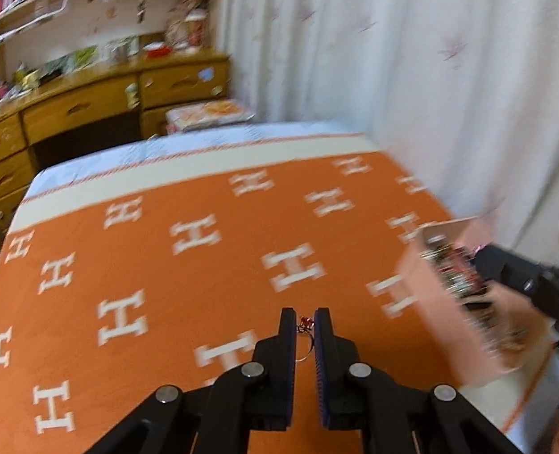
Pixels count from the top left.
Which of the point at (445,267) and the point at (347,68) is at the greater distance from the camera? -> The point at (347,68) is further away.
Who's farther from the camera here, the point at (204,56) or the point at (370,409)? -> The point at (204,56) is deeper.
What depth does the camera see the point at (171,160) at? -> Maybe 395 millimeters.
